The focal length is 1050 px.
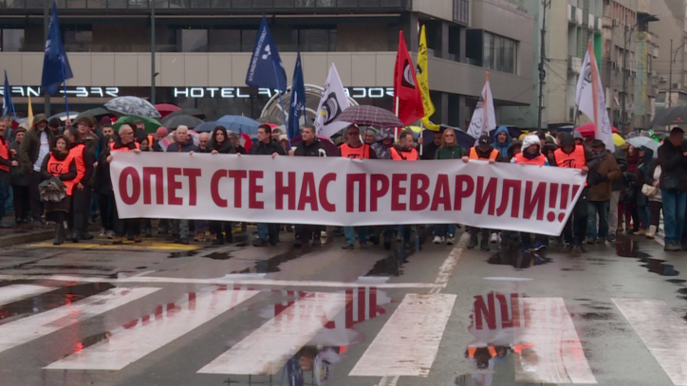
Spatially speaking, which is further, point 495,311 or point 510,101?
point 510,101

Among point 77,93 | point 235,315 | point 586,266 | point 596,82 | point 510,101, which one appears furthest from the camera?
point 510,101

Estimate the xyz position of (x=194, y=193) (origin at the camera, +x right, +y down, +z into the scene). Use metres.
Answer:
(-2.26, 0.00, 15.81)

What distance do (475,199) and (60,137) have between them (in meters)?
6.24

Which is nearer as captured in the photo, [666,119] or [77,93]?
[666,119]

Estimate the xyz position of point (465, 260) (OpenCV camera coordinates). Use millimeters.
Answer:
(1651, 912, 14150)

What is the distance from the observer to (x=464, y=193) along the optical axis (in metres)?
15.6

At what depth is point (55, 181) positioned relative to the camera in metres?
15.2

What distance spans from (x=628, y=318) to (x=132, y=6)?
4447 cm

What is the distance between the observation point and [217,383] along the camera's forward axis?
6.72 meters

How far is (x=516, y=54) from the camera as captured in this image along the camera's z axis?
66.6 metres

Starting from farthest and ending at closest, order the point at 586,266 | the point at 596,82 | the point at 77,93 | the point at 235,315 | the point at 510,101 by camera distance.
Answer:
the point at 510,101 > the point at 77,93 > the point at 596,82 > the point at 586,266 > the point at 235,315

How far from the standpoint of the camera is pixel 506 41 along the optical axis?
6448 centimetres

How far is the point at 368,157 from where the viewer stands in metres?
16.0

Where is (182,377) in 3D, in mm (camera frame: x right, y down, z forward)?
(-1059, 1218, 6882)

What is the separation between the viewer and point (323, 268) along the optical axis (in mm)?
13136

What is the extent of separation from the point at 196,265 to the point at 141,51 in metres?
40.3

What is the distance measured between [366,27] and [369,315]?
43494 mm

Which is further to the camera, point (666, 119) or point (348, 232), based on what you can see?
point (666, 119)

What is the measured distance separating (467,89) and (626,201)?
127ft

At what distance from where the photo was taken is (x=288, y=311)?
9636 millimetres

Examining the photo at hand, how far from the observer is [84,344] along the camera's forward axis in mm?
7965

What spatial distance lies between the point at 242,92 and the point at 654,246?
3671 centimetres
